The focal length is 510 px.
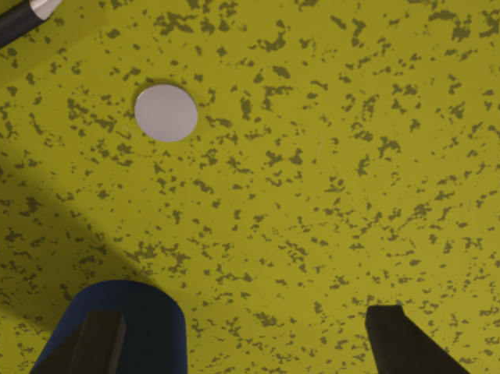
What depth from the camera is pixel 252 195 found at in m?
0.211

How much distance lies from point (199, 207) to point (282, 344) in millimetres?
93

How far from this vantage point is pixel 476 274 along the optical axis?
23.6 cm

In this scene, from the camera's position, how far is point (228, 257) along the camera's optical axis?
0.229m

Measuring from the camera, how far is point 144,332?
210 mm

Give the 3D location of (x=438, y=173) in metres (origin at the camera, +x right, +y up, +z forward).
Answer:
(0.075, 0.005, 0.206)

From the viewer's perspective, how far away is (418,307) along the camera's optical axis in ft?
0.813

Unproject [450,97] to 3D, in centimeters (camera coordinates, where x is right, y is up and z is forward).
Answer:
(7.3, 3.3, 18.9)

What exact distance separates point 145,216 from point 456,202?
13.0 cm

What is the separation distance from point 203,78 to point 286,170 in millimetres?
50

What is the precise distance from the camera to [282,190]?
0.688ft

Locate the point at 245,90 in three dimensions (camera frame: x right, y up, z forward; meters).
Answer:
(-0.002, 0.035, 0.186)

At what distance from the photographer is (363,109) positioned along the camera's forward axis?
19.1 cm

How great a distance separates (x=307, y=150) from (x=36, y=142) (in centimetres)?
10.4

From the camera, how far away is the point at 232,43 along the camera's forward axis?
0.177 meters

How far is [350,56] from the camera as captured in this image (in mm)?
180
